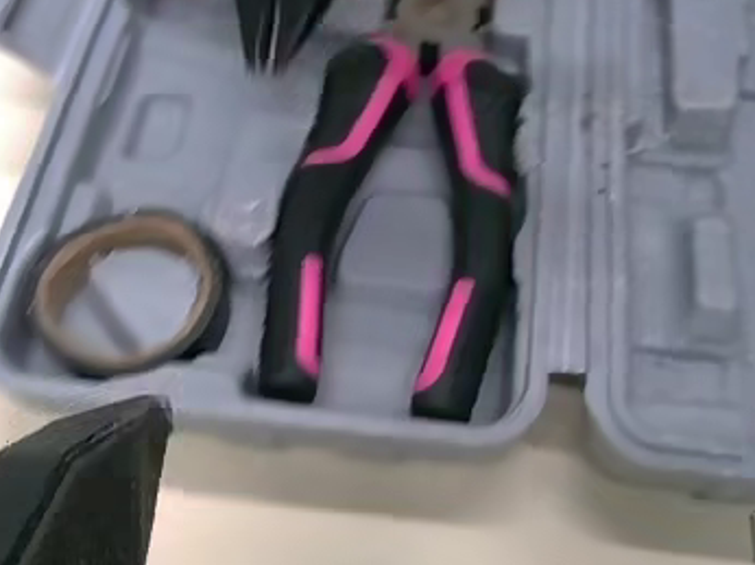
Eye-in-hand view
Splitting the image down the middle, would the left piece hold less or more of the tape roll than the right piece?
=> more
If the tape roll were pushed sideways toward the image's nearest edge, would it go right or left?
=> left
